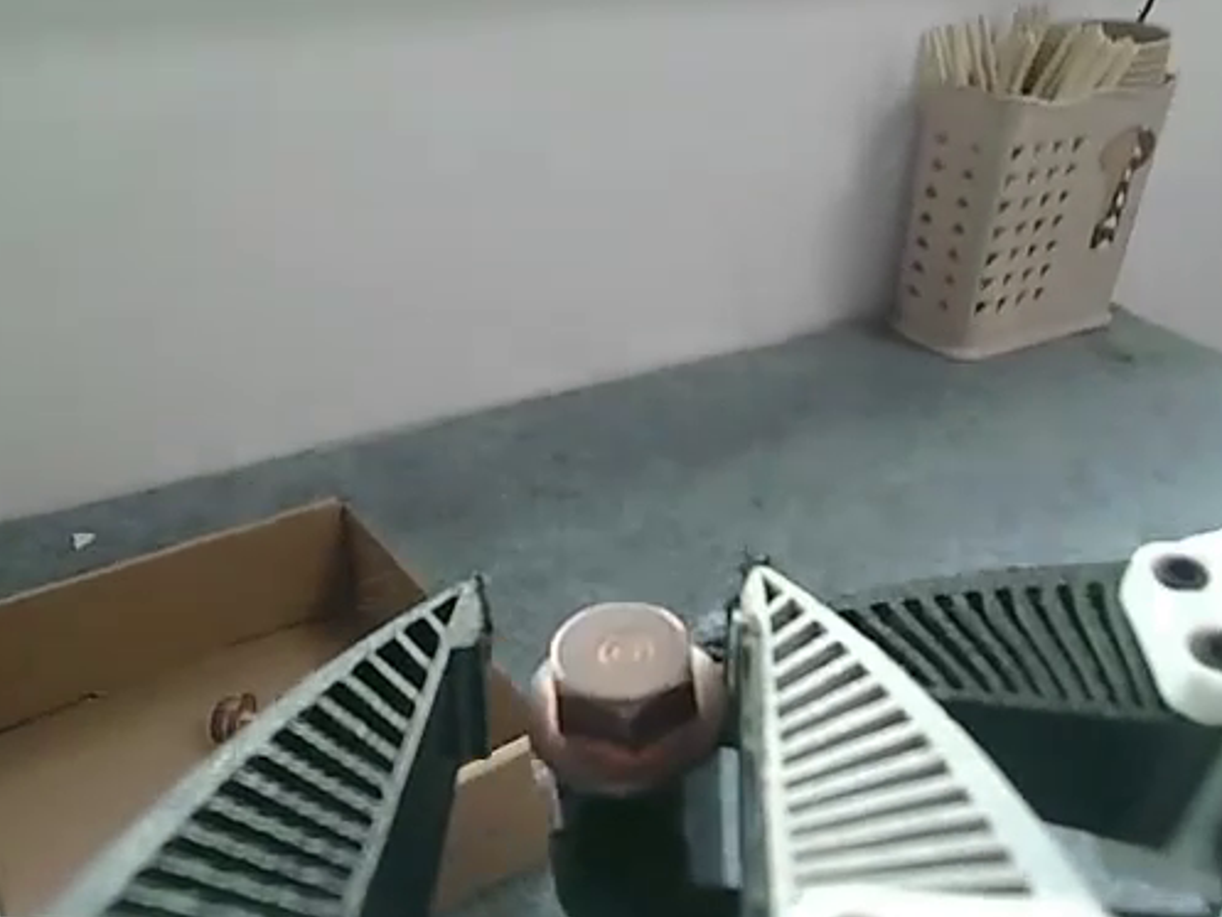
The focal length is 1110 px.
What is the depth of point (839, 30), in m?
0.602
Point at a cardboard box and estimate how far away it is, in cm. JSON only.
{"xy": [134, 669], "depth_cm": 40.3}
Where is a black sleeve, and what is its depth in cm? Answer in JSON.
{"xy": [640, 854], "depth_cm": 11.6}
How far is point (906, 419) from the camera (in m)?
0.606
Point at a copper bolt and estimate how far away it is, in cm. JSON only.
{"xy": [625, 689], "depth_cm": 11.2}
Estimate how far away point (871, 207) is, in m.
0.674
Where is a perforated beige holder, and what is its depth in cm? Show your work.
Pixel: (1033, 190)
Edge pixels: (1012, 350), (1046, 102)
Size in pixels = sqrt((1046 - 1012)^2 + (350 - 102)^2) = 250 px
Real size ≈ 15.3 cm
Depth = focal length * real size / size in pixels = 1110 * 15.3 / 250 = 67.9 cm
